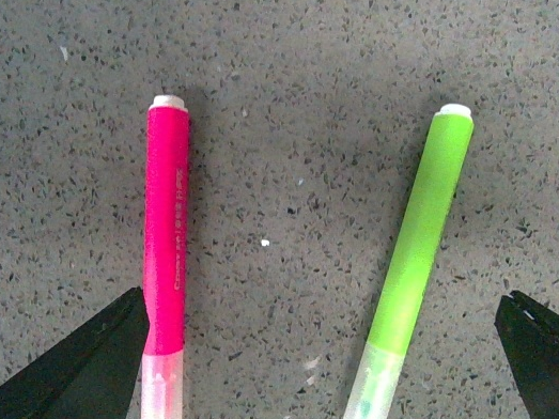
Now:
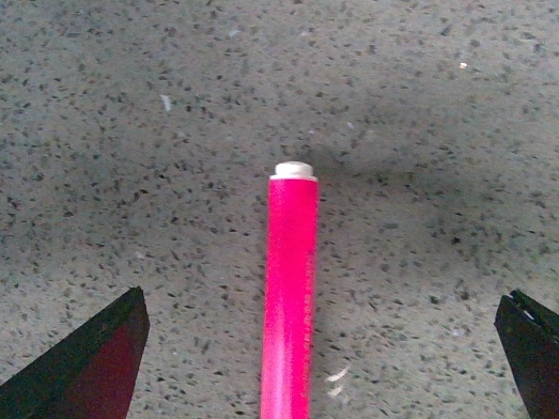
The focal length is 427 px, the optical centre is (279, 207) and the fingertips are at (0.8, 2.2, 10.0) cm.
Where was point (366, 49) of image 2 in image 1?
[231, 6]
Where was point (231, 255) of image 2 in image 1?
[120, 179]
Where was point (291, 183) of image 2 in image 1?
[163, 111]
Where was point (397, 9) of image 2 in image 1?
out of view
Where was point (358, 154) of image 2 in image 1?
[225, 92]
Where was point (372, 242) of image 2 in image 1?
[238, 164]
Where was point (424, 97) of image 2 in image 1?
[280, 44]
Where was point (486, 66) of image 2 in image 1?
[330, 18]
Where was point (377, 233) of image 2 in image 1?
[242, 156]
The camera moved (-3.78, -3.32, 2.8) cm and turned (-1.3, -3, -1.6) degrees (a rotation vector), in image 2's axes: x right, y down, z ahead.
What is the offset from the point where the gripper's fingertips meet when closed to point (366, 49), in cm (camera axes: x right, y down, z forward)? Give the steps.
Same point in image 1: (231, 6)
Lens distortion: small
Without the rotation = (231, 6) rotated by (1.3, 3, 1.6) degrees = (259, -6)
Parallax in x = 259 − 366 = -107 px
Pixels from centre = 259 − 279 = -20 px
Depth = (focal length × move right − pixels from centre × move ahead) ÷ parallax = (427 × (-3.78) − (-20) × 2.8) ÷ (-107) = (-1614.06 − (-56)) ÷ (-107) = -1558.06 ÷ (-107) = 14.6 cm
Right of the camera = (x − centre x) × depth ÷ focal length = (366 − 279) × 14.6 ÷ 427 = 3.0 cm
Down from the camera = (y − centre y) × depth ÷ focal length = (49 − 207) × 14.6 ÷ 427 = -5.4 cm
Offset = (right, down, depth) − fingertips = (3.0, -5.4, 14.6) − (0.8, 2.2, 10.0) = (2.2, -7.6, 4.6) cm
Between the fingers? no
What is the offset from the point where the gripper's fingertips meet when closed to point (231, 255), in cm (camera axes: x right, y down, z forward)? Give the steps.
Same point in image 1: (120, 179)
Lens distortion: small
Without the rotation = (120, 179) rotated by (1.3, 3, 1.6) degrees = (146, 166)
Parallax in y = 166 − 255 = -89 px
Pixels from centre = 166 − 207 = -41 px
Depth = (focal length × move down − pixels from centre × move ahead) ÷ parallax = (427 × (-3.32) − (-41) × 2.8) ÷ (-89) = (-1417.64 − (-114.8)) ÷ (-89) = -1302.84 ÷ (-89) = 14.6 cm
Right of the camera = (x − centre x) × depth ÷ focal length = (231 − 279) × 14.6 ÷ 427 = -1.6 cm
Down from the camera = (y − centre y) × depth ÷ focal length = (255 − 207) × 14.6 ÷ 427 = 1.6 cm
Offset = (right, down, depth) − fingertips = (-1.6, 1.6, 14.6) − (0.8, 2.2, 10.0) = (-2.4, -0.6, 4.6) cm
Between the fingers? no
